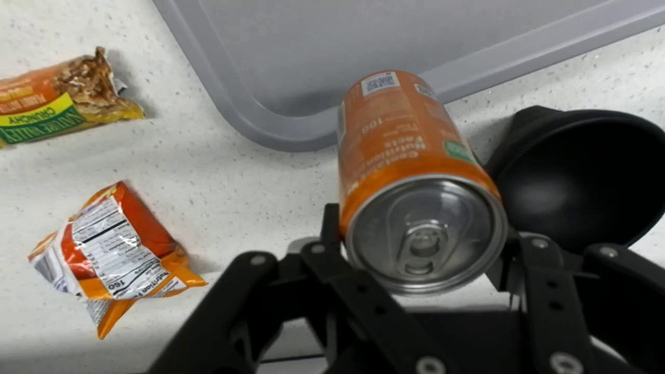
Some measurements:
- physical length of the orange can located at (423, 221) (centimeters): 11
